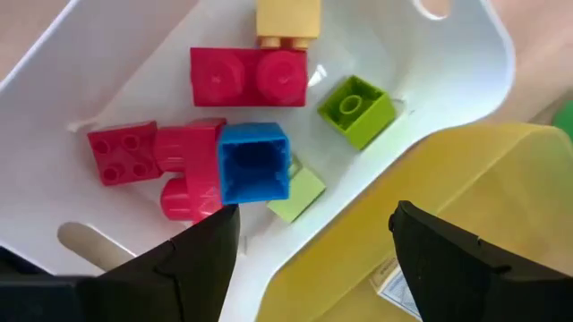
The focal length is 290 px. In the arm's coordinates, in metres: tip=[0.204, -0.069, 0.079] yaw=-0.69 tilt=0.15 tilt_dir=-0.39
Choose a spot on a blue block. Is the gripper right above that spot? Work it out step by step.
Blue block: at (255, 163)
Going straight down, the gripper lands at: (290, 162)
Gap right in the picture ≈ -0.021 m
Gap up in the picture ≈ 0.005 m
Picture right, in the arm's axes = (cos(yaw), sin(yaw)) = (cos(-0.69), sin(-0.69)) = (0.771, -0.637)
Picture up, in the arm's axes = (-sin(yaw), cos(yaw)) = (0.637, 0.771)
Move = gap right × picture right + gap up × picture up = -0.021 × (0.771, -0.637) + 0.005 × (0.637, 0.771) = (-0.013, 0.017) m
New position = tip + move = (0.204, -0.069) + (-0.013, 0.017) = (0.191, -0.052) m
Length of the move = √((-0.013)² + 0.017²) = 0.021 m
Lined up (within 0.02 m)? 0.021 ≥ 0.02, so no
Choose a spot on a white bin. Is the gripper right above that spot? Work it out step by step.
White bin: at (466, 62)
Going straight down, the gripper lands at: (290, 162)
Gap right in the picture ≈ 0.079 m
Gap up in the picture ≈ 0.056 m
Picture right, in the arm's axes = (cos(yaw), sin(yaw)) = (cos(-0.69), sin(-0.69)) = (0.771, -0.637)
Picture up, in the arm's axes = (-sin(yaw), cos(yaw)) = (0.637, 0.771)
Move = gap right × picture right + gap up × picture up = 0.079 × (0.771, -0.637) + 0.056 × (0.637, 0.771) = (0.097, -0.007) m
New position = tip + move = (0.204, -0.069) + (0.097, -0.007) = (0.301, -0.076) m
Length of the move = √(0.097² + (-0.007)²) = 0.097 m
Lined up (within 0.02 m)? 0.097 ≥ 0.02, so no
